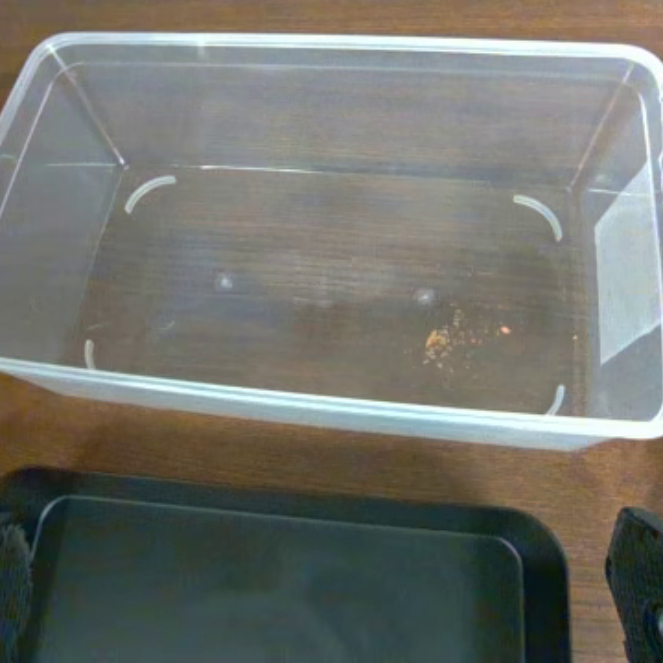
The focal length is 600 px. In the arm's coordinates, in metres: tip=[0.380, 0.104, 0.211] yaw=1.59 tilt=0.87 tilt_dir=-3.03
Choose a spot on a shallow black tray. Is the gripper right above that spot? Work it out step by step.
Shallow black tray: at (188, 571)
Where the gripper would land: (372, 574)
Gap right in the picture: about -0.092 m
Gap up in the picture: about 0.001 m
Picture right, in the arm's axes = (cos(yaw), sin(yaw)) = (cos(1.59), sin(1.59)) = (-0.019, 1.000)
Picture up, in the arm's axes = (-sin(yaw), cos(yaw)) = (-1.000, -0.019)
Move = gap right * picture right + gap up * picture up = -0.092 * (-0.019, 1.000) + 0.001 * (-1.000, -0.019) = (0.001, -0.092) m
Goal = tip + move = (0.380, 0.104) + (0.001, -0.092) = (0.381, 0.012) m
Length of the move = sqrt(0.001^2 + (-0.092)^2) = 0.092 m
Lined up (within 0.02 m)? 0.092 >= 0.02, so no
